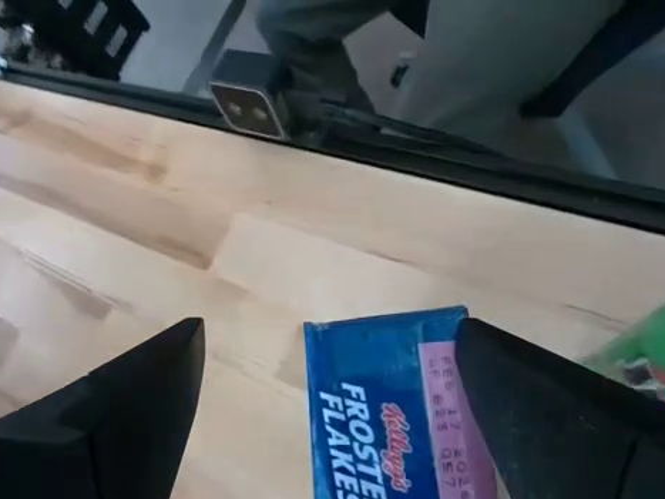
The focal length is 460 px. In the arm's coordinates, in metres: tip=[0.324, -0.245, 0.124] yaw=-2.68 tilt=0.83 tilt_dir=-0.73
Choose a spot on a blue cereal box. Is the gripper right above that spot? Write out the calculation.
Blue cereal box: at (398, 414)
Going straight down, the gripper lands at: (355, 353)
Offset right in the image ≈ 0.009 m
Offset up in the image ≈ -0.016 m
Image right, in the arm's axes = (cos(yaw), sin(yaw)) = (cos(-2.68), sin(-2.68)) = (-0.895, -0.445)
Image up, in the arm's axes = (-sin(yaw), cos(yaw)) = (0.445, -0.895)
Move = offset right × image right + offset up × image up = 0.009 × (-0.895, -0.445) + (-0.016) × (0.445, -0.895) = (-0.015, 0.010) m
New position = tip + move = (0.324, -0.245) + (-0.015, 0.010) = (0.309, -0.235) m
Length of the move = √((-0.015)² + 0.010²) = 0.018 m
Lined up (within 0.02 m)? 0.018 < 0.02, so yes
